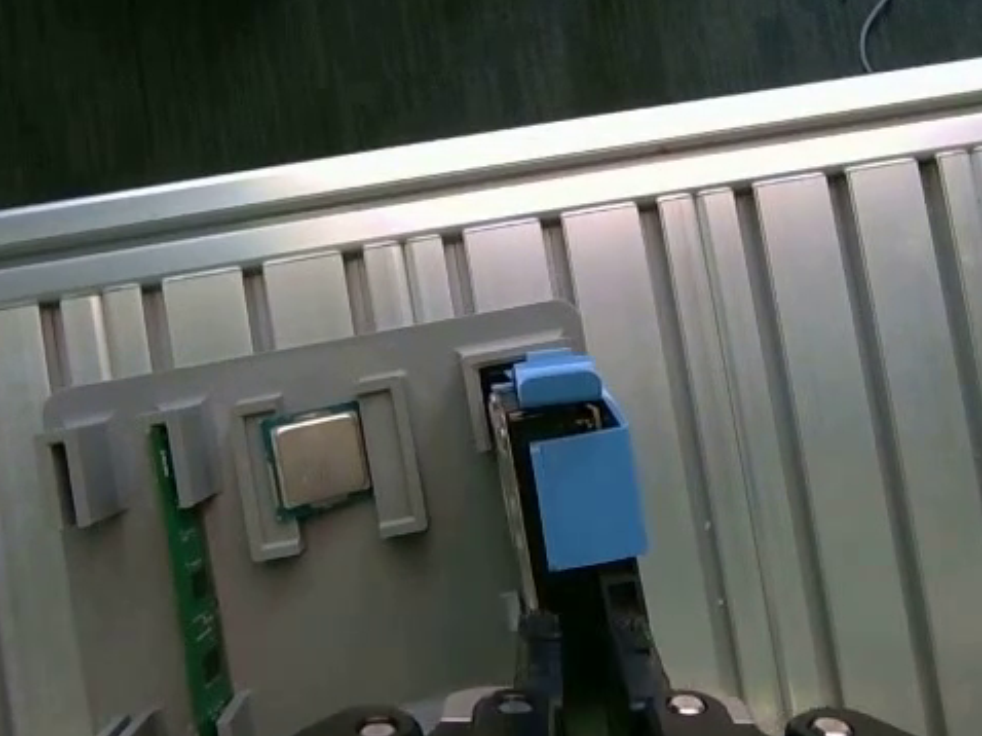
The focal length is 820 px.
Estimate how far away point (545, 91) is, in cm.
114.7
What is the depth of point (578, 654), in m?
0.17
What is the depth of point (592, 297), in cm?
32.3
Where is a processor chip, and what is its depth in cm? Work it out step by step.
Location: (317, 449)
Endpoints: (309, 414), (327, 505)
Span in the image = √((327 − 309)² + (505 − 414)²) = 93 px
Physical span ≈ 3.4 cm
Distance from the camera = focal length × physical span ÷ span in the image = 820 × 3.4 ÷ 93 = 30.0 cm
